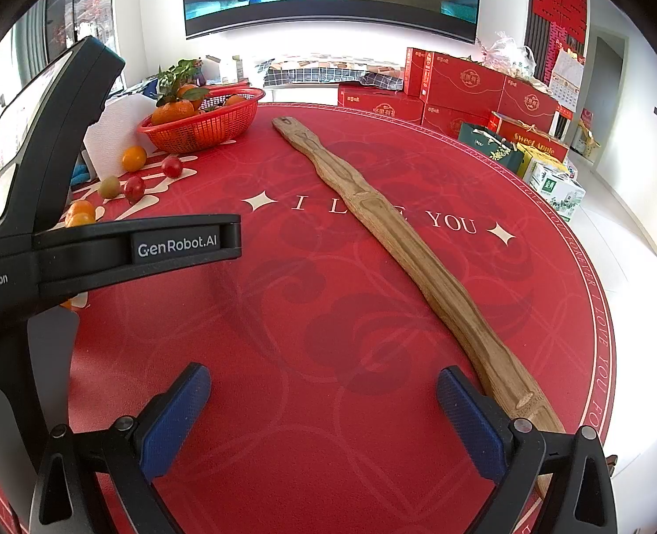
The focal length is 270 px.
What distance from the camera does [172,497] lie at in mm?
68

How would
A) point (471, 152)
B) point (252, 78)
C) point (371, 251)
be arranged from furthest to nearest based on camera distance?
point (252, 78), point (471, 152), point (371, 251)

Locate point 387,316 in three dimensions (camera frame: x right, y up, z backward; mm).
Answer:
(30, -25, -133)

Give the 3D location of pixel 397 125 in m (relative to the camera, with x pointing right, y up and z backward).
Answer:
(0.099, 0.203, -0.343)

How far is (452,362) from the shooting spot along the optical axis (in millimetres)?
116

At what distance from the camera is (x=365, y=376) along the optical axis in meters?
0.11

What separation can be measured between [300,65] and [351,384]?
5.222 feet

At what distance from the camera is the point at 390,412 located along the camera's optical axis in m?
0.10

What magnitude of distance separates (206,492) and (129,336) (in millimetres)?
94

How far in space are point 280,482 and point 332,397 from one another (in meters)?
0.04

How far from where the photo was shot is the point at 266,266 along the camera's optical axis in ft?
0.51

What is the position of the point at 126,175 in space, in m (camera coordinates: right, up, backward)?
(-0.249, 0.120, -0.256)

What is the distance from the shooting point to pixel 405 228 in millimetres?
168

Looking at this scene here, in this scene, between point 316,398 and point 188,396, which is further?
point 316,398

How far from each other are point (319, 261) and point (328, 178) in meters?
0.09

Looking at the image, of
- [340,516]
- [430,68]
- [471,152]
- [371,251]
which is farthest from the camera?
[430,68]

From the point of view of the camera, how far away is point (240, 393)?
0.10 m

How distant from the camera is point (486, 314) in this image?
13.4cm

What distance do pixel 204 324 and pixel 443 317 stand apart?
0.12 m

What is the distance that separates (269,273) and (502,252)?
163mm

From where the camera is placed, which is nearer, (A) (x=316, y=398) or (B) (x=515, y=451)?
(B) (x=515, y=451)

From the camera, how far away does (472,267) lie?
15.9 cm
